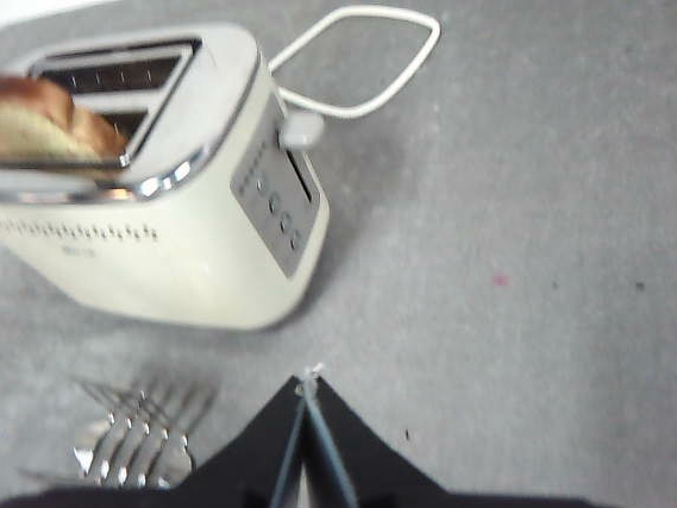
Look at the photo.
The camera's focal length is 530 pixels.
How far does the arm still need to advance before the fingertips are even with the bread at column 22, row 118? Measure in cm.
21.0 cm
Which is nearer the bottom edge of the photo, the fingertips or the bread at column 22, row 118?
The fingertips
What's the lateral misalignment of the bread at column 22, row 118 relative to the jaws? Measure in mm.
Left 167 mm
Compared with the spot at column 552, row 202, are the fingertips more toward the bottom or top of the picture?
Bottom
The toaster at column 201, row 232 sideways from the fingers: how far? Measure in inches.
Left 2.7 in
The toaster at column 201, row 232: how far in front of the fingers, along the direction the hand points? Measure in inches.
8.0 in
